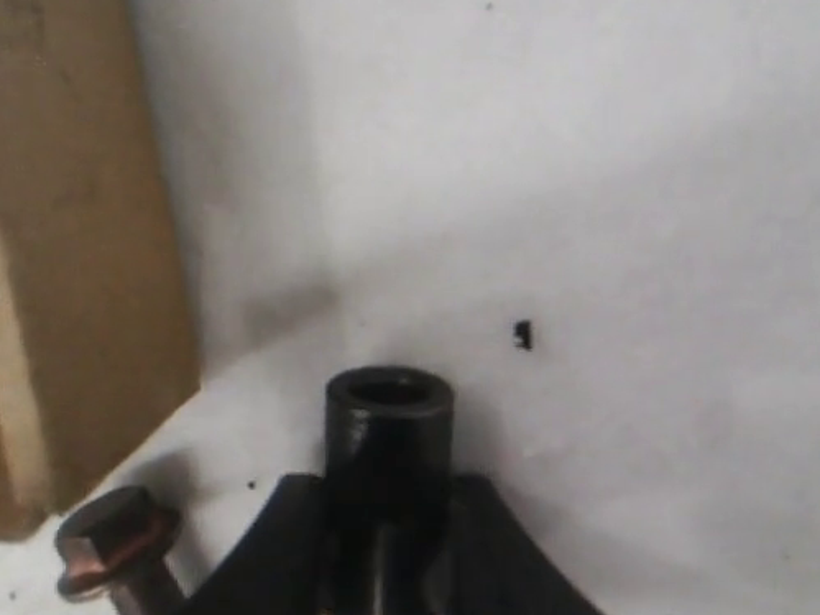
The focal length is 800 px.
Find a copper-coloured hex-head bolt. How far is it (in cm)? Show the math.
Pixel: (115, 541)
Opposite edges: (67, 566), (165, 562)
Size in pixels = sqrt((165 - 67)^2 + (566 - 562)^2) = 98 px
True size ≈ 1.5 cm
Distance = focal length * true size / size in pixels = 800 * 1.5 / 98 = 12.2 cm
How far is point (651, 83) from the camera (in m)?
0.10
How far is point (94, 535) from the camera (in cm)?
12.4
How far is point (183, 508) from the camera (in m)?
0.14
